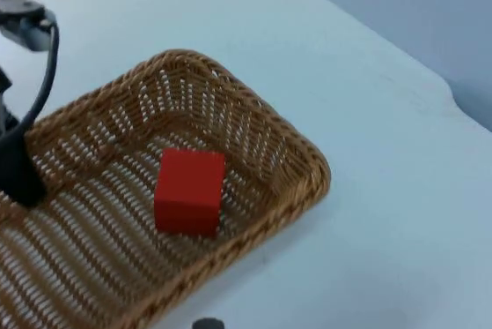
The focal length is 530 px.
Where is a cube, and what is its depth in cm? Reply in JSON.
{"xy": [187, 191], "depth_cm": 49.7}
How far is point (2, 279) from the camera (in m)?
0.522
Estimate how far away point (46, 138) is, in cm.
53.1
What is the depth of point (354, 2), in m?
0.769
